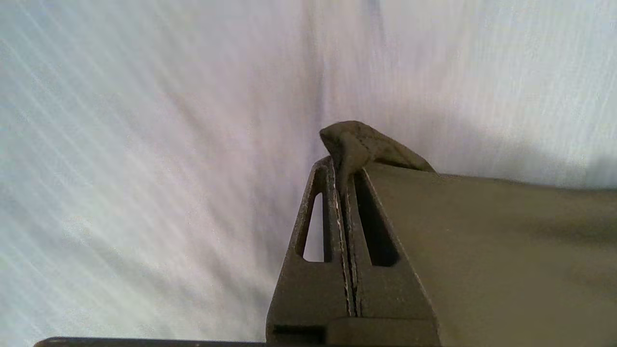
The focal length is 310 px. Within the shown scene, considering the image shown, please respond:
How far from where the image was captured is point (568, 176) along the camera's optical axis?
0.208 m

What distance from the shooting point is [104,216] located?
0.524ft

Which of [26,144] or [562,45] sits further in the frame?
[562,45]

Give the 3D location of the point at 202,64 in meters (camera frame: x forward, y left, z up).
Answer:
(0.160, 0.055, 0.058)

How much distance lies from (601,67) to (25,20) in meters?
0.333

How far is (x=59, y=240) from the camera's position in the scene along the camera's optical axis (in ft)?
0.517

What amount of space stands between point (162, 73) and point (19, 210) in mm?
97

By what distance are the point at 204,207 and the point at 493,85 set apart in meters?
0.190

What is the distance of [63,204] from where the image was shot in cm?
15.5

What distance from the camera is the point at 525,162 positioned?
0.667 feet

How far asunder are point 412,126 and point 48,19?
192 millimetres

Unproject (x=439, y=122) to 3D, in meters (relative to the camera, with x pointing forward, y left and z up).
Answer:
(0.191, -0.080, 0.034)

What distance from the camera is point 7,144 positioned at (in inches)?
5.75

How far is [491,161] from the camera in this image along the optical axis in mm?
199

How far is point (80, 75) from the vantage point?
0.147m

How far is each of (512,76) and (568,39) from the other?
0.162 feet

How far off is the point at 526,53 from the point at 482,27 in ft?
0.116

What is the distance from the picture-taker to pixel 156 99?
156 millimetres

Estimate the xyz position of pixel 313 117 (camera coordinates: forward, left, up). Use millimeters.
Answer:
(175, -2, 34)
